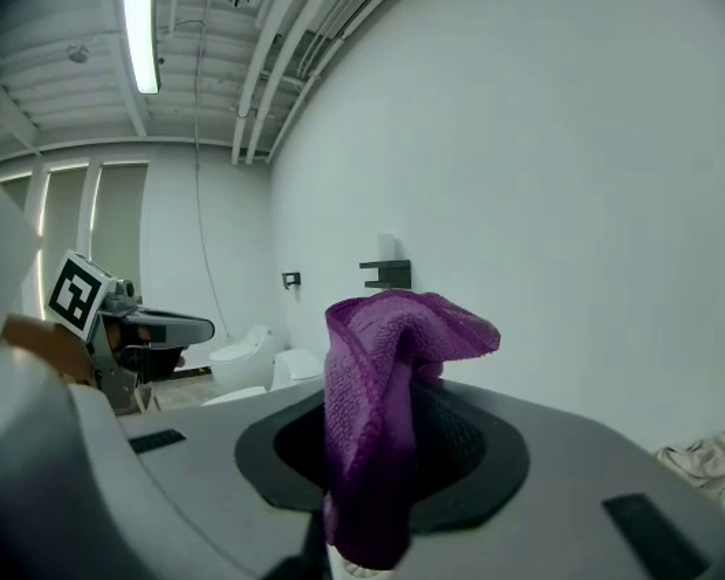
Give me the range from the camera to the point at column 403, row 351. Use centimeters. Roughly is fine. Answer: 9
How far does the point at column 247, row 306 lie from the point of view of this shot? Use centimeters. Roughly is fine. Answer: 241
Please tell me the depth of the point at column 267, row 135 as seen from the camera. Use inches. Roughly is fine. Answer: 83
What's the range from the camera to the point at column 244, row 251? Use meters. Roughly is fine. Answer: 2.36
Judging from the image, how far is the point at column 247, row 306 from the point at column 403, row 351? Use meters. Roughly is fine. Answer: 2.73
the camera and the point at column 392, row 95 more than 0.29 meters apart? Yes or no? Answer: yes
